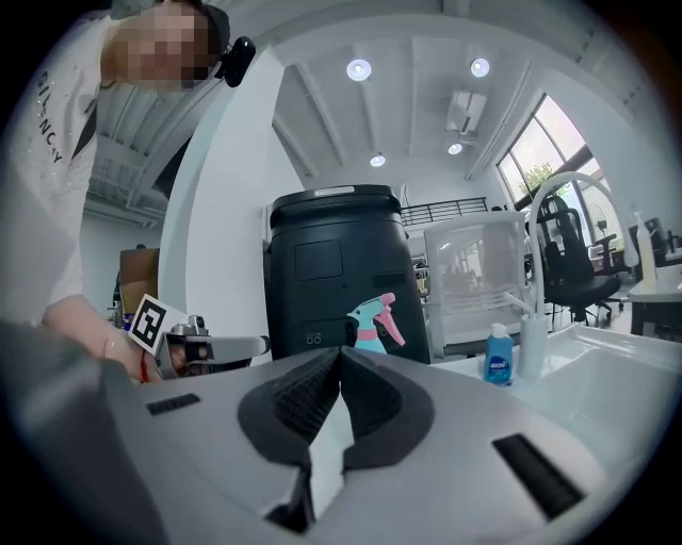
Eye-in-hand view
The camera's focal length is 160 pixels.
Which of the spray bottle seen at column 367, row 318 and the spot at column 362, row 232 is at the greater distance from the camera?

It would be the spot at column 362, row 232.

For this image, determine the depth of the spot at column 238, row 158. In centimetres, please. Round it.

38 centimetres, roughly.

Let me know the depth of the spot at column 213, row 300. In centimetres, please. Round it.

Close to 30 centimetres.

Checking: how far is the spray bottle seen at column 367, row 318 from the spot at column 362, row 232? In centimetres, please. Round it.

About 35 centimetres, straight-line.

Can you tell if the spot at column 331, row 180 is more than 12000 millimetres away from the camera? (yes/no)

no

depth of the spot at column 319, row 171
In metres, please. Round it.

It's roughly 5.68 metres from the lens.

